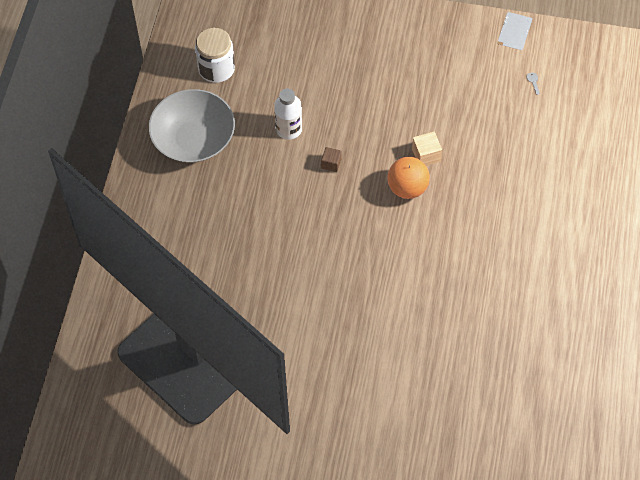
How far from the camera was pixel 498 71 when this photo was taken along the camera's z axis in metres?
2.996

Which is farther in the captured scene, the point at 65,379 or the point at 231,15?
the point at 231,15

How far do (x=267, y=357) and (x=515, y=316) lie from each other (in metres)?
0.642

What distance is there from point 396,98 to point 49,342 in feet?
2.956

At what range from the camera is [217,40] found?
9.587 feet

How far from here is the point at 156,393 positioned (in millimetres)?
2659

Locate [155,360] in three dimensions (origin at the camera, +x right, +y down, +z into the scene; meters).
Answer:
(-0.302, 0.221, 2.688)

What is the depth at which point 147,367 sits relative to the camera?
2.681m

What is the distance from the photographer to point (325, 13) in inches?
120.87

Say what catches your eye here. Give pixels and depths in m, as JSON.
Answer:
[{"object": "jar", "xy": [214, 55], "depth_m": 2.907}, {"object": "cube", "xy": [331, 159], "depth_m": 2.862}]

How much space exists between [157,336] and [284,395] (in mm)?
433

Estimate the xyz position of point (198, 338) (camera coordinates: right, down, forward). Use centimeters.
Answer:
(-20.8, 16.8, 250.7)

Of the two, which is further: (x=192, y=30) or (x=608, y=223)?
(x=192, y=30)

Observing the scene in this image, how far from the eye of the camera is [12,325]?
2.840 metres

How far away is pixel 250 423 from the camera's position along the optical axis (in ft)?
8.655

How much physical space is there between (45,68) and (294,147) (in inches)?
20.03

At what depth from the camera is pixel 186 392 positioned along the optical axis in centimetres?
265.7

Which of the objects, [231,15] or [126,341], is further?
[231,15]
